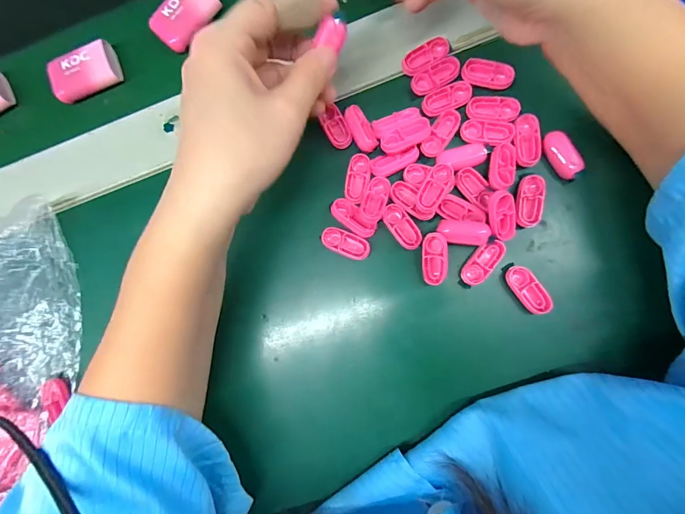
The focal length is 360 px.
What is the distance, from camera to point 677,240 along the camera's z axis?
0.189 metres

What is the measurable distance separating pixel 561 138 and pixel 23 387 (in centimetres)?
41.1

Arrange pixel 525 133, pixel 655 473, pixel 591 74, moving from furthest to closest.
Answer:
pixel 525 133, pixel 591 74, pixel 655 473

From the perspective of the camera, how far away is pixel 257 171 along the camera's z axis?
172 mm

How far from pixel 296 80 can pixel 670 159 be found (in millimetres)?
203

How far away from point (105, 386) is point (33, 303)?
144 mm

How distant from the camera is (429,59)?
24.4 centimetres

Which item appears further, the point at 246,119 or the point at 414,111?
the point at 414,111

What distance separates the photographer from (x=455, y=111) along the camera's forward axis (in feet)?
0.789

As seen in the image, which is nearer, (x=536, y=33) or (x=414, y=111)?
(x=536, y=33)

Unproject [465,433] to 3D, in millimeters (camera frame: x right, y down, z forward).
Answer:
(75, 106, 214)

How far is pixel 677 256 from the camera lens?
0.192 metres

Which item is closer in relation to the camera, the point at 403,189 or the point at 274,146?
the point at 274,146

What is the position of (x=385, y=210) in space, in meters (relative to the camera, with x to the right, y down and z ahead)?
(0.030, -0.032, 0.242)

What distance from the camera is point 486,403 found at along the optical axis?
219 mm

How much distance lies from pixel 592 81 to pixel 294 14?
6.54 inches

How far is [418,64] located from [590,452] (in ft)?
0.827

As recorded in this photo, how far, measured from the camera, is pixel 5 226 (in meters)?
0.247

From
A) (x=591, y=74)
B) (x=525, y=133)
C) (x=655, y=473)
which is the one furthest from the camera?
(x=525, y=133)

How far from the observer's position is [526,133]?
23.6 cm

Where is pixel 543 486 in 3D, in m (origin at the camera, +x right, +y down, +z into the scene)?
(0.100, 0.114, 0.175)

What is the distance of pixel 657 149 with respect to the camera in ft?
0.629
